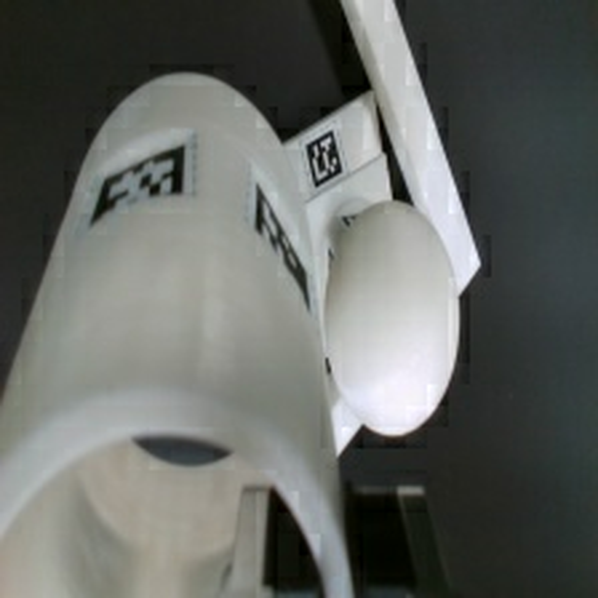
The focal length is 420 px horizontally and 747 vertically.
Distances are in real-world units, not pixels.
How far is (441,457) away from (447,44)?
7.38 inches

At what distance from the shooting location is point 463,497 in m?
0.37

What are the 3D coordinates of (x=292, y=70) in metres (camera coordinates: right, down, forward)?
(-0.008, -0.086, 0.289)

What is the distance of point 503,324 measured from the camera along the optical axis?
34.7cm

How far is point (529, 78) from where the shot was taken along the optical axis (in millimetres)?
318

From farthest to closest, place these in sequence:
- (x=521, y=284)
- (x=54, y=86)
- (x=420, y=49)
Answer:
(x=521, y=284), (x=420, y=49), (x=54, y=86)

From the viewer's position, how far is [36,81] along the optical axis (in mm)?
264

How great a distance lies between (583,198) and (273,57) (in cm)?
25.7

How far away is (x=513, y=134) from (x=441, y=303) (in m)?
0.19

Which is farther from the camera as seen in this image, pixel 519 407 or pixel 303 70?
pixel 519 407

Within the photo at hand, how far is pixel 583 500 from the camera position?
39.0cm

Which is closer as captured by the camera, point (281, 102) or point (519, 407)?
point (281, 102)

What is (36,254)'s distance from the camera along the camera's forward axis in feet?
0.92

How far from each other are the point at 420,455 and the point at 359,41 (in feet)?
0.64

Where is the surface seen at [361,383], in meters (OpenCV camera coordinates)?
(0.025, 0.022, 0.182)

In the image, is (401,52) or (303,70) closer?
(401,52)

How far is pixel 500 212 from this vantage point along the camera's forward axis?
33.1cm

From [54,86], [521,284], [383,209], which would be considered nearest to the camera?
[383,209]

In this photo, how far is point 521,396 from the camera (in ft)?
1.18

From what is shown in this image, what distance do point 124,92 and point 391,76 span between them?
0.564 feet

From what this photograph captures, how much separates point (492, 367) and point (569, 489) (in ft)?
0.37

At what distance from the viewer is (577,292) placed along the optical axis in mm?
354

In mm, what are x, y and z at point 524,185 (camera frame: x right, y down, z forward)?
(173, -48, 331)
